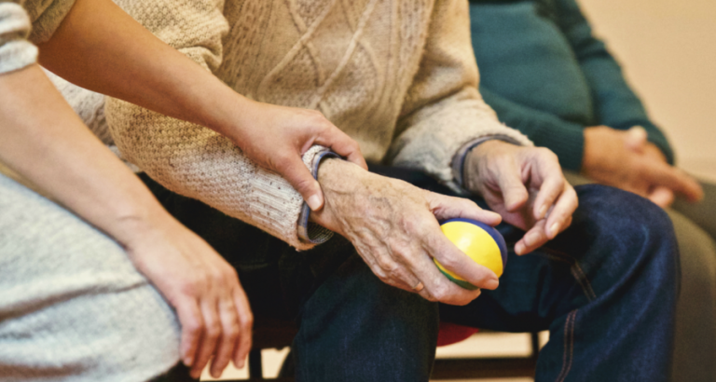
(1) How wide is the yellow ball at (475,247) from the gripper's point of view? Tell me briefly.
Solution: For the yellow ball at (475,247), the width is 65 mm.
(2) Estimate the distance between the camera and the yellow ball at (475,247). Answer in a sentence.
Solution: The estimated depth of the yellow ball at (475,247) from the camera is 545 mm.
